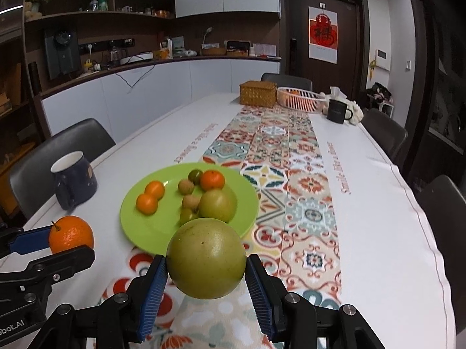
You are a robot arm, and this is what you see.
Q: Which is the wider of the two in real life, the large green fruit at (x=206, y=252) or the dark blue mug?
A) the large green fruit
B) the dark blue mug
A: B
Q: Compared to the dark blue mug, does the large green fruit at (x=206, y=252) lie to the left or the right in this wrist-camera image?
A) right
B) left
A: A
Q: To get to the dark blue mug in this view, which way must the green plate at (x=151, y=233) slide, left or right?
A) left
B) right
A: A
Q: Looking at the dark blue mug, would the large green fruit at (x=206, y=252) have to come closer to the camera or go farther from it to end up there?
A) closer
B) farther
A: B
Q: Moving the green plate at (x=151, y=233) so it sits at the large green fruit at (x=206, y=252): farther from the camera, or closer to the camera?
A) farther
B) closer
A: B
